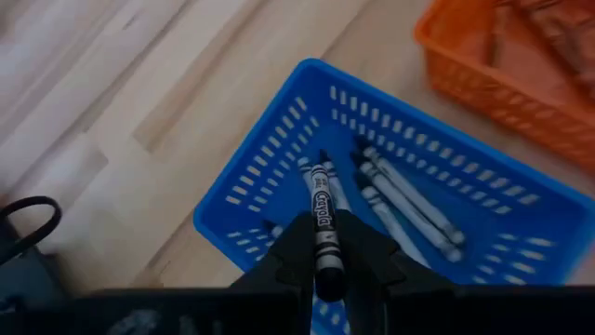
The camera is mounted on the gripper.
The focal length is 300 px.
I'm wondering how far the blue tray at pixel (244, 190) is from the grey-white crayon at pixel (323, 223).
10.0 cm

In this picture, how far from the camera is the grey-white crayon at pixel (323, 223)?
9.4 cm

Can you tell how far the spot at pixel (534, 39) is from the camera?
19.6 cm

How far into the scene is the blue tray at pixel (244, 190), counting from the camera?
18.4 cm

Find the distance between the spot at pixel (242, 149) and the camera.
16.7 cm

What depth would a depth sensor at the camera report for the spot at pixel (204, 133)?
24.1 cm

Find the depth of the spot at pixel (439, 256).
18.1 cm

